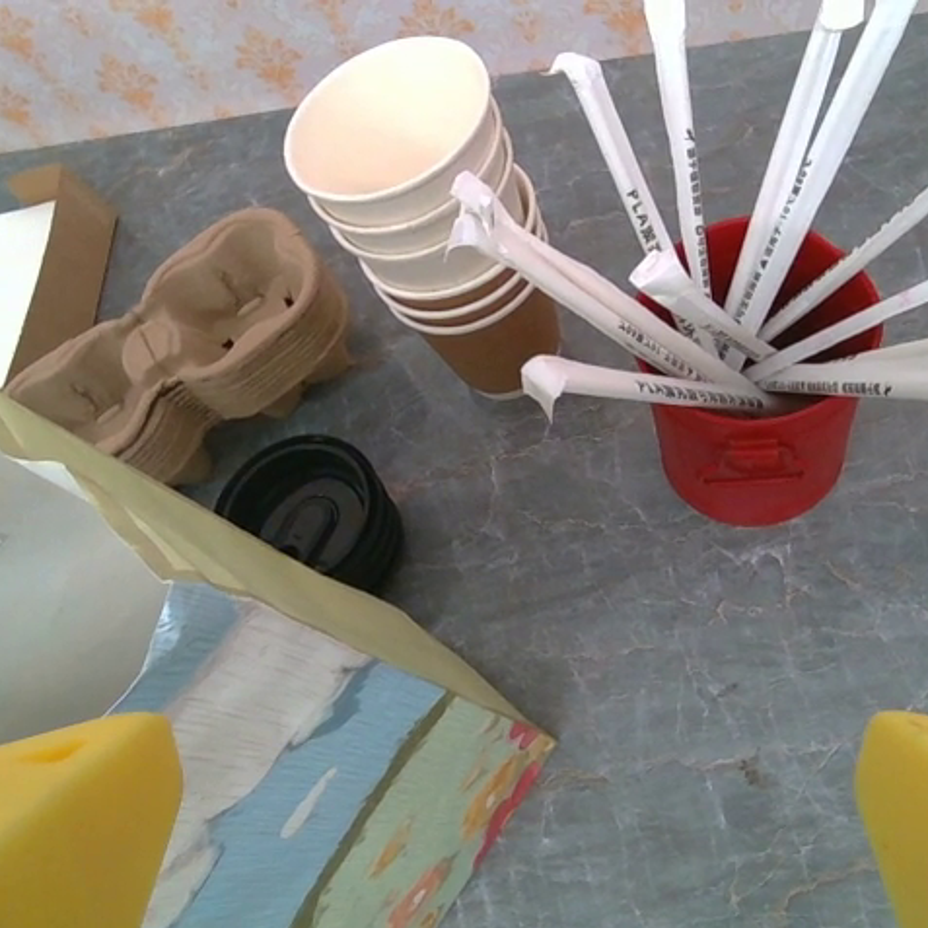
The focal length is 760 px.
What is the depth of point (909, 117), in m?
0.46
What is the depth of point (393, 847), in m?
0.25
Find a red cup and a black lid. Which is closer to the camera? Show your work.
Red cup: at (746, 471), depth ≈ 30.8 cm
Black lid: at (308, 495), depth ≈ 41.1 cm
Depths: 30.8 < 41.1
Closer to the camera: red cup
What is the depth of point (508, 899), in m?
0.34
